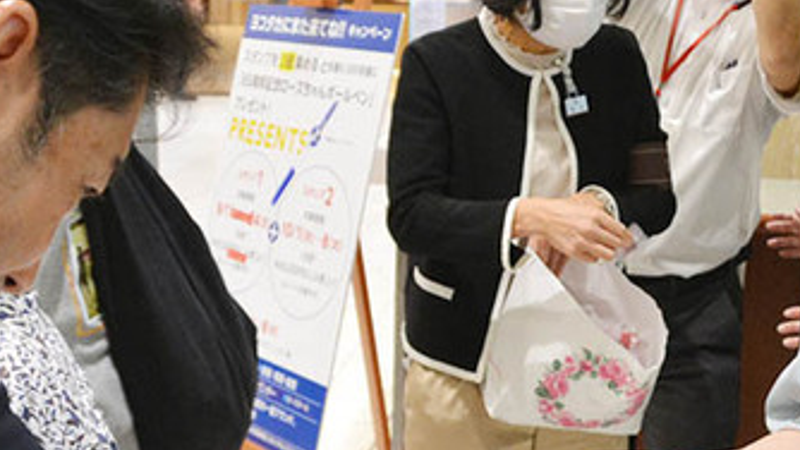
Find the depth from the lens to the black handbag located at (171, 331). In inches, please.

The camera sees the black handbag located at (171, 331) at a depth of 93.6 in.

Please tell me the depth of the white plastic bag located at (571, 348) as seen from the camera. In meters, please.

The camera is separated from the white plastic bag located at (571, 348) by 3.218 m.

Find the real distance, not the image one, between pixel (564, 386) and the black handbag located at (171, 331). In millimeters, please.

Between pixel (564, 386) and the black handbag located at (171, 331), the distance is 1025 mm.

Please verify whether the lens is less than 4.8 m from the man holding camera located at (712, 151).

yes

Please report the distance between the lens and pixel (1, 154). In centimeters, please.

Relative to the camera, pixel (1, 154) sits at a depth of 177.2 cm.

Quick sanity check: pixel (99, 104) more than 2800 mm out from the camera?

no

